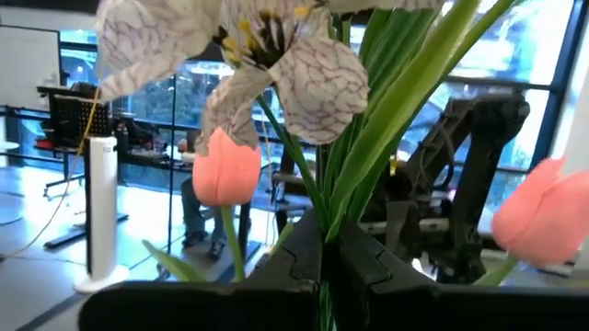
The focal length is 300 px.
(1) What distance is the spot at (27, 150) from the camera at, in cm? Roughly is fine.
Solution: 334cm.
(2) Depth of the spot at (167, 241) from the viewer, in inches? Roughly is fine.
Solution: 100in.
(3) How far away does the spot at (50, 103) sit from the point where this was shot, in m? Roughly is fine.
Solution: 1.93m.
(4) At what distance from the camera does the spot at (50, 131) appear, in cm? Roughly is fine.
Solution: 197cm.
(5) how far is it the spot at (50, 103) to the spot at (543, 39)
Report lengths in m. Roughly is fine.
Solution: 4.09m.
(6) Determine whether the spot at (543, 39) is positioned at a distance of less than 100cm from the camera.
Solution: No.
